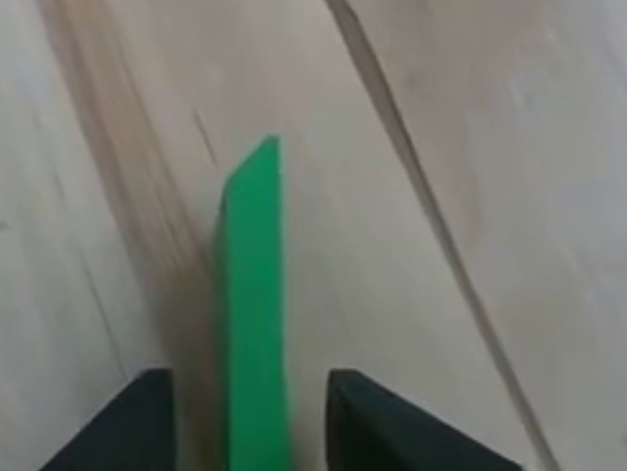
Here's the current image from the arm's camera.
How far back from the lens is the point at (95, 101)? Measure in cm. 12
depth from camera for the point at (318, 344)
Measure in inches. 5
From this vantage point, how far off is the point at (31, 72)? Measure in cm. 12
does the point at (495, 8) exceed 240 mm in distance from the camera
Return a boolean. false
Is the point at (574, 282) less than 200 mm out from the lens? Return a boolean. true
